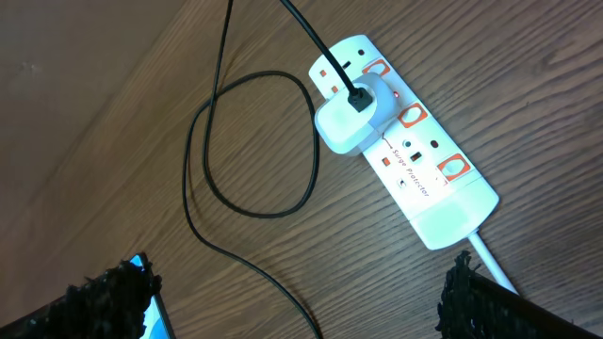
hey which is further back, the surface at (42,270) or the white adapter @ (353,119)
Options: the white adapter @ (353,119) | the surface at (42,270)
the surface at (42,270)
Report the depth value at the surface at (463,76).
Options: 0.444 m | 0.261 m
0.261 m
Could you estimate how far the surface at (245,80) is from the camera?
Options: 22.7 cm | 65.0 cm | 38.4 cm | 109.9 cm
38.4 cm
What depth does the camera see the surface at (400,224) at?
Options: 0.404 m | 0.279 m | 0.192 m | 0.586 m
0.279 m
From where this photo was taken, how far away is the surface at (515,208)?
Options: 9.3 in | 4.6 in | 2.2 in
9.3 in
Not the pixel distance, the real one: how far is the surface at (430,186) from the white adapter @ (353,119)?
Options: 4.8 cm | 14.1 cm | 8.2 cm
8.2 cm
